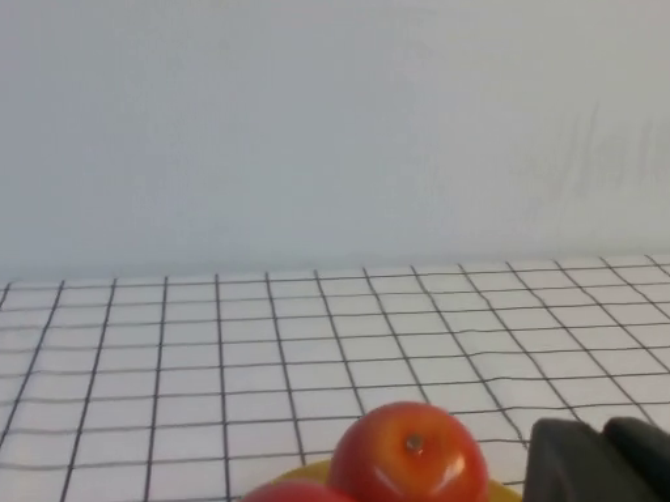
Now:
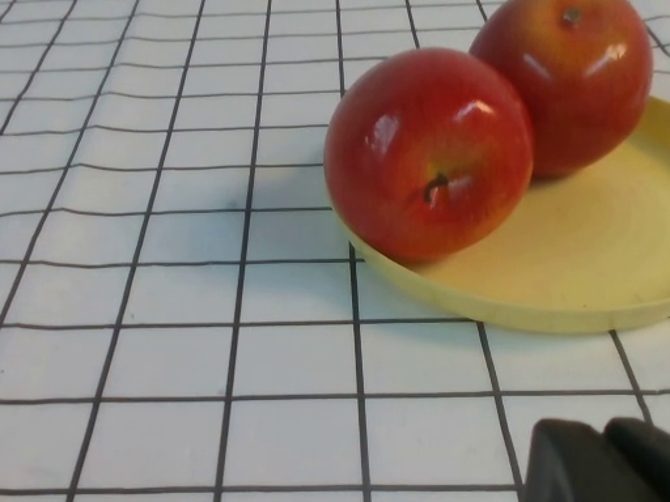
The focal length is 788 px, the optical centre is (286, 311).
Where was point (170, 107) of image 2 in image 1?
[62, 480]
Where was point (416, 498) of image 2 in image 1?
out of view
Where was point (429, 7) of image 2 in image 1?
[302, 365]
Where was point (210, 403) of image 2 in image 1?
out of view
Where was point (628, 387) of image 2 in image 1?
out of view
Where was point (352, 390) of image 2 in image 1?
out of view
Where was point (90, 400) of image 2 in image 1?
out of view
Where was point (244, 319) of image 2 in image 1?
out of view
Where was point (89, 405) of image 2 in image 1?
out of view
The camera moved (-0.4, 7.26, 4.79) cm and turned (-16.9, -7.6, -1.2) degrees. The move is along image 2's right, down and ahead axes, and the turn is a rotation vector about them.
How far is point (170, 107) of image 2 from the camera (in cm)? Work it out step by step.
In image 1: (62, 480)
Lens distortion: small
With the camera's turn undone = (62, 480) rotated by (16.9, 7.6, 1.2) degrees = (174, 240)
Shift in y = 240 - 107 = 133 px
Pixels from centre = 240 - 311 = -71 px
Depth = (focal length * move down - pixels from centre * move ahead) / shift = (788 * 7.26 - (-71) * 4.79) / 133 = (5720.88 - (-340.09)) / 133 = 6060.97 / 133 = 45.6 cm
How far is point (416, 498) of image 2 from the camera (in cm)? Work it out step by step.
In image 1: out of view, so can't triangulate
Estimated depth: about 25.3 cm
